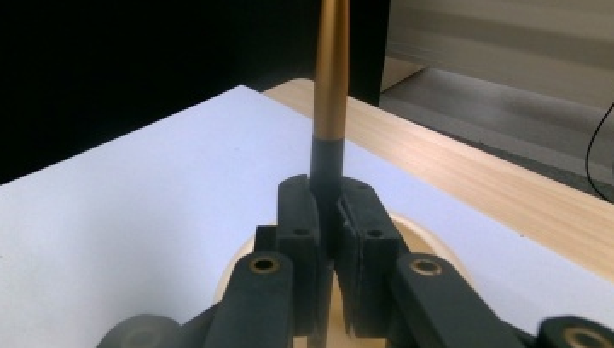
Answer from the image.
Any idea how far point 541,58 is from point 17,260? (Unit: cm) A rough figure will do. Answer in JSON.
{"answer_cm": 143}
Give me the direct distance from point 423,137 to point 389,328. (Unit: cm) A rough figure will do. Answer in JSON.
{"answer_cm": 36}
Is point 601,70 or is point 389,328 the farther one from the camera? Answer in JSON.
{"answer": "point 601,70"}
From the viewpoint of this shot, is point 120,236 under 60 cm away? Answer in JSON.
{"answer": true}
